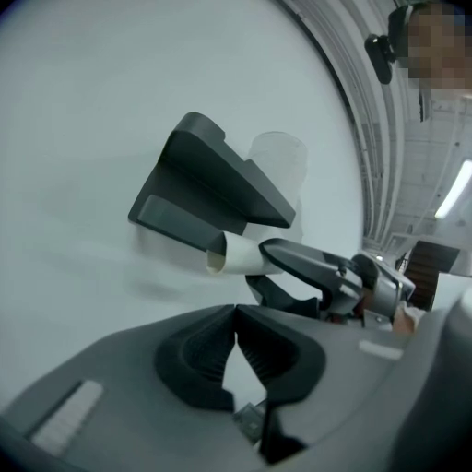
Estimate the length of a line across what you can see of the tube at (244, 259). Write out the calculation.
Physical size ~ 3.5 cm
Endpoints: (244, 274), (246, 238)
Apparent size = sqrt((246 - 244)**2 + (274 - 238)**2) = 36 px
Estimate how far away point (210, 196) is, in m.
0.19
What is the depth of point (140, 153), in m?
0.13
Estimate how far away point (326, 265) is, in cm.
11.5
